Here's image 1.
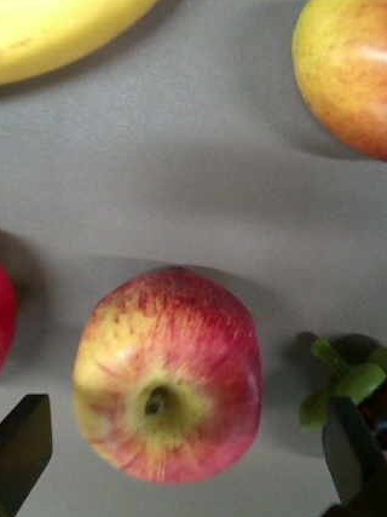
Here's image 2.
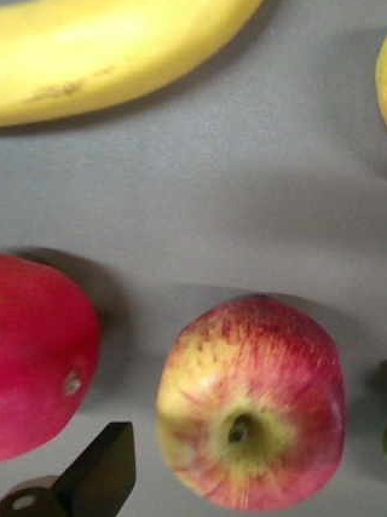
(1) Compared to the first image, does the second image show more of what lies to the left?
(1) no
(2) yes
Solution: 2
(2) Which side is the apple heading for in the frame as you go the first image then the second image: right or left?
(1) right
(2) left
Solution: 1
